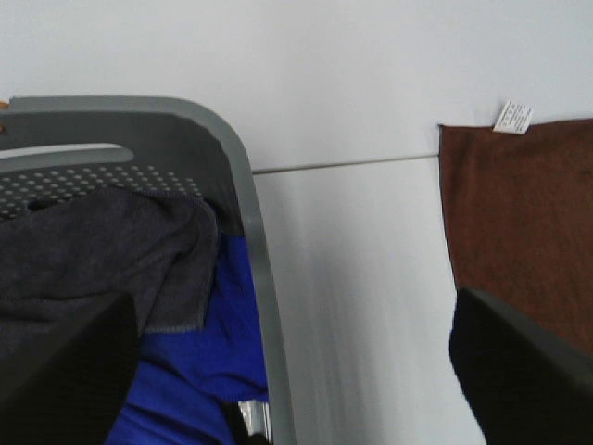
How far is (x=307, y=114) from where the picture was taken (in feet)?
1.436

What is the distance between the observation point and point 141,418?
0.292m

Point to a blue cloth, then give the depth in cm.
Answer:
(204, 343), 32.6 cm

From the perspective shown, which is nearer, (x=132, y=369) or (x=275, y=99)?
(x=132, y=369)

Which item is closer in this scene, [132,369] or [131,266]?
[132,369]

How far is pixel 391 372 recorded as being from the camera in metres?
0.378

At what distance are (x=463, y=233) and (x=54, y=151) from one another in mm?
329

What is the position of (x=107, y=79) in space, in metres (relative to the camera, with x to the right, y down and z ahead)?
(-0.182, -0.119, 0.446)

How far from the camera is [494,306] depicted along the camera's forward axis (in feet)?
0.344

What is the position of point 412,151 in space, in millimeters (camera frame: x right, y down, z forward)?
(110, -47, 428)

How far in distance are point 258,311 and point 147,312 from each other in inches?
5.31

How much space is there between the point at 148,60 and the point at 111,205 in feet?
0.622

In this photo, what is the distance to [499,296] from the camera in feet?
1.292

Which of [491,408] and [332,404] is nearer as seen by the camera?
[491,408]

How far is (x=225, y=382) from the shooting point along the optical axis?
1.036 feet

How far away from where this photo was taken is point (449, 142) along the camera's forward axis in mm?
429

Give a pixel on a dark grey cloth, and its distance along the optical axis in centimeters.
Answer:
(93, 250), 33.0 centimeters

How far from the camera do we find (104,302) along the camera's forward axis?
107mm

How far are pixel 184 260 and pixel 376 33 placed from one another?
295mm
